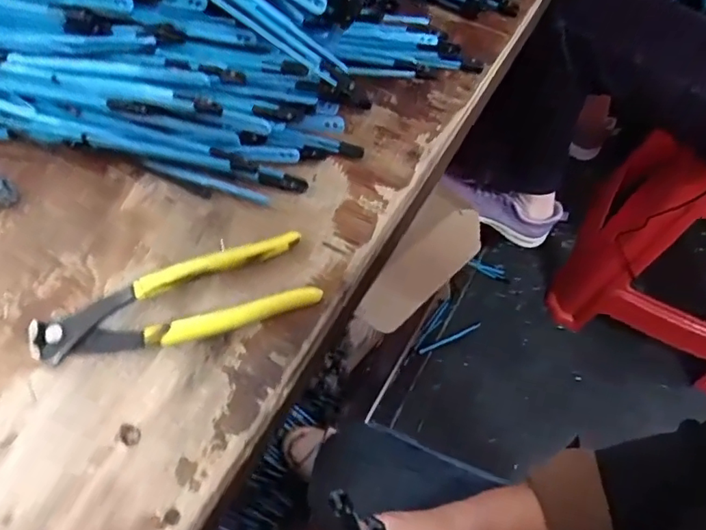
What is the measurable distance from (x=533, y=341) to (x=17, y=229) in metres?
1.009

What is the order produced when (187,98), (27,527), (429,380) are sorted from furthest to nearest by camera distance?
(429,380) > (187,98) > (27,527)

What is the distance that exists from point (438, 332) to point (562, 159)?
0.451 metres

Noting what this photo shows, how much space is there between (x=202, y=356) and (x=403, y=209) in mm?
163

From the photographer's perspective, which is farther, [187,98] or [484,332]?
[484,332]

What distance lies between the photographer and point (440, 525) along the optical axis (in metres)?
0.306

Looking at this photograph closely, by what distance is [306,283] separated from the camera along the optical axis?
13.81 inches

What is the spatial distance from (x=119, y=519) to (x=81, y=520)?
0.020 metres

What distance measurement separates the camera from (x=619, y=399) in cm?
107.2

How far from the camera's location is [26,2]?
1.299 ft

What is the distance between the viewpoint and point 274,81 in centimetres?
37.9

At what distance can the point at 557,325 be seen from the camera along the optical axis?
1.176m

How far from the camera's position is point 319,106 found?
391mm

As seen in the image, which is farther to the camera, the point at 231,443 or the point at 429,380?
the point at 429,380

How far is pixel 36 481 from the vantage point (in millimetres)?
292

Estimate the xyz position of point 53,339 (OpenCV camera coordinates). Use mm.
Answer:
(-172, 43, 317)

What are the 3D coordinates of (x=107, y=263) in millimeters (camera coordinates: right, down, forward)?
(-160, -1, 358)

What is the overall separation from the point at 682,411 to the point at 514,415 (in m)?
0.323

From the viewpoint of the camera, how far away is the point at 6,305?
0.342 meters

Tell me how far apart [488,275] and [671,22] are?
2.182ft

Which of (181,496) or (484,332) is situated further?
(484,332)

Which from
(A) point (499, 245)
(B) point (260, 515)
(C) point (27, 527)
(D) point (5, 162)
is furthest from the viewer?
(A) point (499, 245)

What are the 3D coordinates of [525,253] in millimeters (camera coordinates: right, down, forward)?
(402, -26, 1254)
